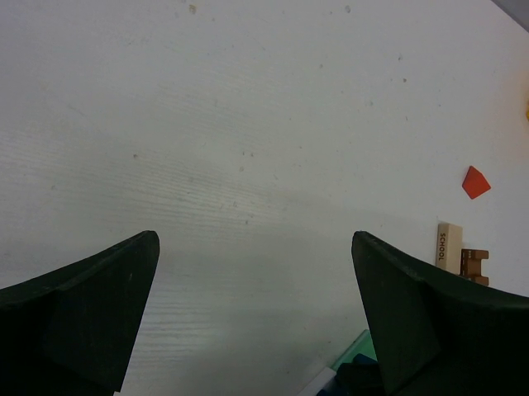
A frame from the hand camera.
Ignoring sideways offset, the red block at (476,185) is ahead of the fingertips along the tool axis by 23 centimeters.
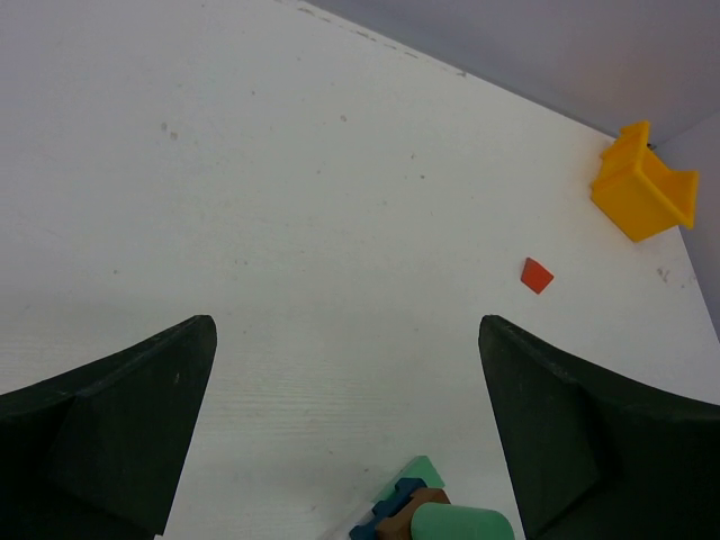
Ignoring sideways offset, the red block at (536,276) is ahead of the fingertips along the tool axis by 26 centimeters.
